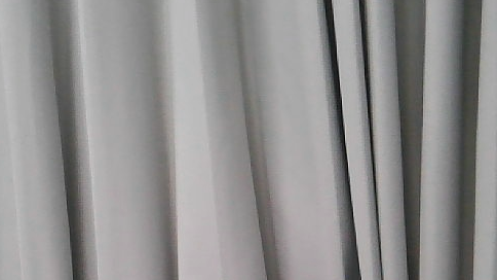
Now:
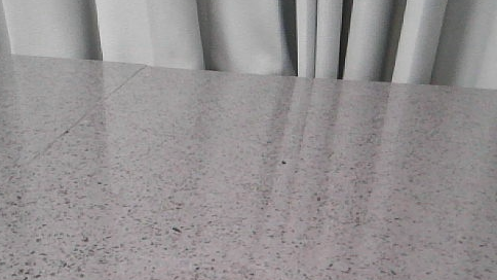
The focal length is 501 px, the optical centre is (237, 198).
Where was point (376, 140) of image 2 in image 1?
out of view
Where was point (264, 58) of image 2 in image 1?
out of view
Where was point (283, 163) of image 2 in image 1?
out of view
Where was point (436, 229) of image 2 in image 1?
out of view
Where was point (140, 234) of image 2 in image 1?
out of view
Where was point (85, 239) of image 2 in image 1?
out of view
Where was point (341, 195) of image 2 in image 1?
out of view
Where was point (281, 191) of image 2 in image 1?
out of view
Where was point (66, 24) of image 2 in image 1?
out of view
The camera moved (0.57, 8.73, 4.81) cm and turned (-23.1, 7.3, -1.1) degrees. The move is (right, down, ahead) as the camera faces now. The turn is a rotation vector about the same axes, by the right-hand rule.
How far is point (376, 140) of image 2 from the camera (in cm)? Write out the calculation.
Match in image 1: out of view, so can't triangulate
Estimated depth: about 42.5 cm
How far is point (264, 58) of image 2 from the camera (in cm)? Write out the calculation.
Match in image 1: out of view, so can't triangulate
Estimated depth: about 63.9 cm
